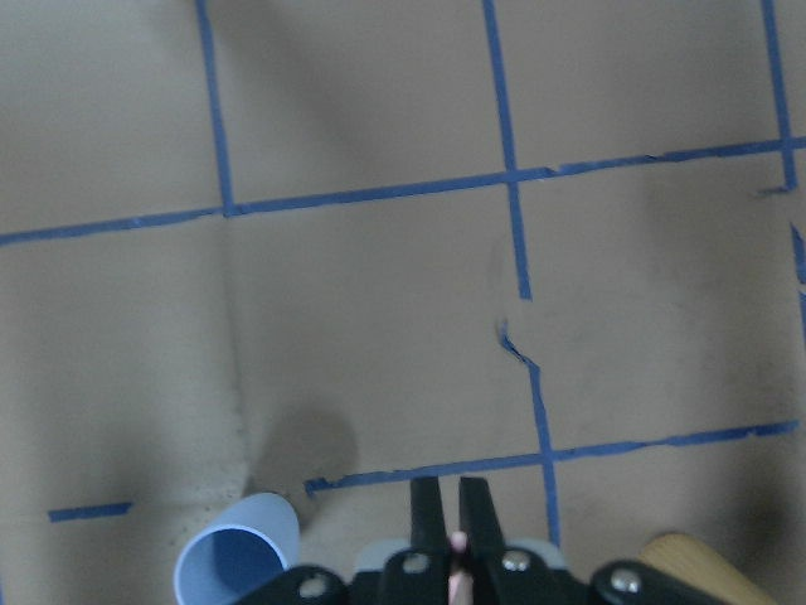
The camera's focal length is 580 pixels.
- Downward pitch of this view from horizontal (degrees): 88 degrees
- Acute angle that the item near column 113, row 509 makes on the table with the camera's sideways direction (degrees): 7 degrees
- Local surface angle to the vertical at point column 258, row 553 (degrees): 18 degrees
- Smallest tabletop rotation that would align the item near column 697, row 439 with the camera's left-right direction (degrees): 7 degrees
